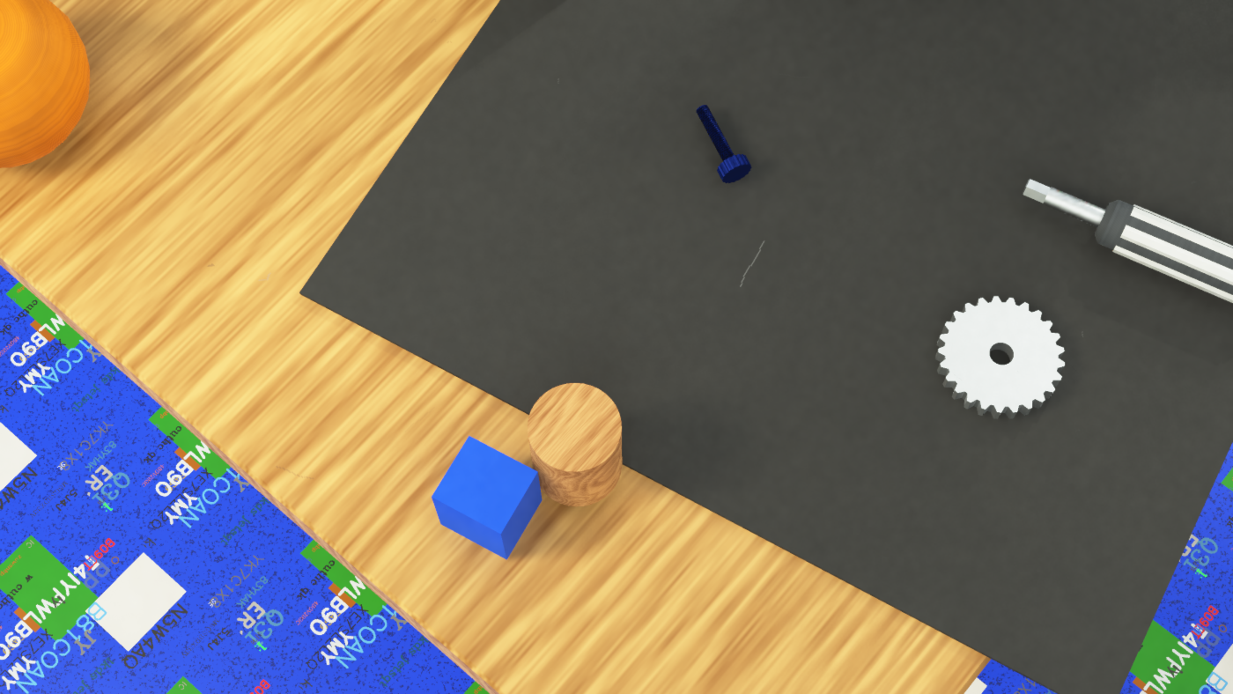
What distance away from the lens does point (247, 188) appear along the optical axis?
0.785m

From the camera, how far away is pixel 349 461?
2.413 feet

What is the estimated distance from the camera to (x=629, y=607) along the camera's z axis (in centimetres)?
71.1

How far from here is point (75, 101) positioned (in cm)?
75.8

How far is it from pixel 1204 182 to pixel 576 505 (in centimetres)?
31.6

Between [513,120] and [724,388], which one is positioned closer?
[724,388]

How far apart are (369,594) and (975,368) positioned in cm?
70.8

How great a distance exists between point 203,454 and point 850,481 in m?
0.775

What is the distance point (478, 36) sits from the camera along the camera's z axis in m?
0.813

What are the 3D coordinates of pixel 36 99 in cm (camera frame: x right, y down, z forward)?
(-24.4, -10.4, 73.9)

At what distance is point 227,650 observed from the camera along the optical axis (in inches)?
51.90

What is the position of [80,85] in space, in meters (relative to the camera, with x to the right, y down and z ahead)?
(-0.232, -0.113, 0.760)

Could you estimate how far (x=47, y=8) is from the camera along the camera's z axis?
2.470ft

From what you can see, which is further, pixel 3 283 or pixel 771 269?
pixel 3 283

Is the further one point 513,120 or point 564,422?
point 513,120

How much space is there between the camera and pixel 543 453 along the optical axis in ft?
2.251
